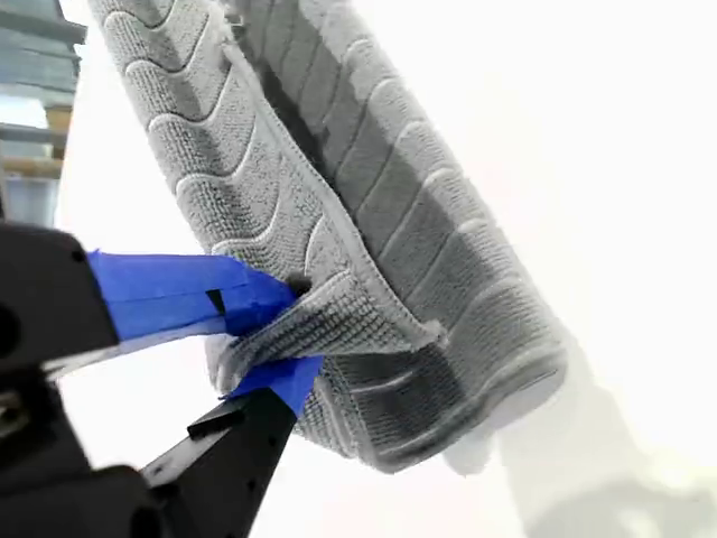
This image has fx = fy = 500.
> How far back from the lens is the point at (643, 95)? (in m)
0.149 metres
> How far back from the lens is the point at (527, 484)? (in m)
0.181 metres
> How far back from the lens is the point at (548, 82)? (in m)
0.167 metres
